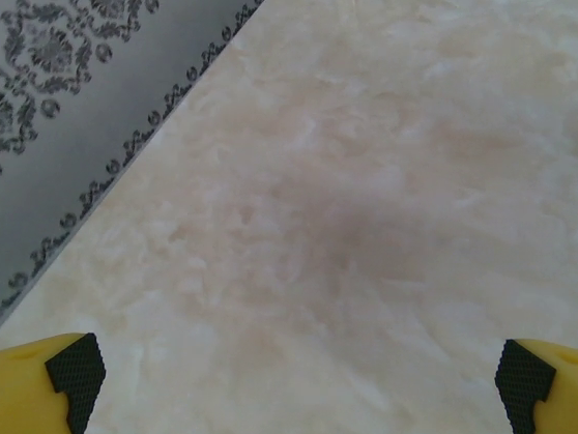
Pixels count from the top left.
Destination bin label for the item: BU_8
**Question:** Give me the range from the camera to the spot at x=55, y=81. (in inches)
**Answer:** approximately 11.5 inches

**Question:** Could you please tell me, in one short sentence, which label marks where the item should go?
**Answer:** The item should go to the bin labelled BU_8.

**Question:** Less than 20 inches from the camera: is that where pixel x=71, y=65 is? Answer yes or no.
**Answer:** yes

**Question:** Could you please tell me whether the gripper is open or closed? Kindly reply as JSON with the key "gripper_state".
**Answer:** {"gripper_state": "open"}

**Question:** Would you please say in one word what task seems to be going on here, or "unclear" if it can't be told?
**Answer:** Unclear

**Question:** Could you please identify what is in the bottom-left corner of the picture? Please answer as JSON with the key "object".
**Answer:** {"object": "yellow gripper finger with a black textured pad"}

